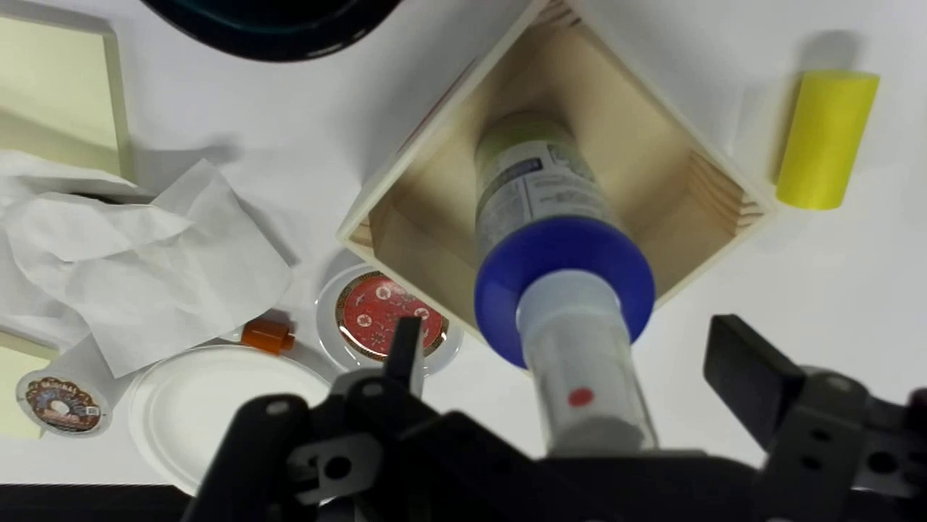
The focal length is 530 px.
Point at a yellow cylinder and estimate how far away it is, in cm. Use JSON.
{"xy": [838, 91], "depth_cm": 23.5}
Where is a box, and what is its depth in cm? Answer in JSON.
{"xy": [548, 69], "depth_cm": 25.2}
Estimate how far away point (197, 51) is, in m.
0.253
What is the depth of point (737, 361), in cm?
14.2
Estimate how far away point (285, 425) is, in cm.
10.1
